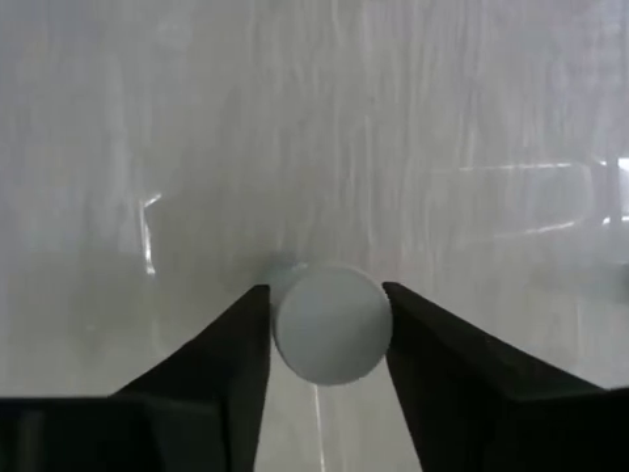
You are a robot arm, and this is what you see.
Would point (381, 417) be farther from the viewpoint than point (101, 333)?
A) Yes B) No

A

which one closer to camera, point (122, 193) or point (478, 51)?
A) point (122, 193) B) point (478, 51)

A

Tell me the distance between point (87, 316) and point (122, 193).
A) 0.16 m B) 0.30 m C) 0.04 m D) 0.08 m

C

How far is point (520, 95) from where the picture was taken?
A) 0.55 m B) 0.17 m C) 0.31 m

B

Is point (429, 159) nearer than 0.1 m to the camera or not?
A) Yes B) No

B

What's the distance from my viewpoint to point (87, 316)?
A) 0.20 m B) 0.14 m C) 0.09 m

B

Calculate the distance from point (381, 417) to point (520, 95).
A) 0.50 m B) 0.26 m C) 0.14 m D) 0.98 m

C

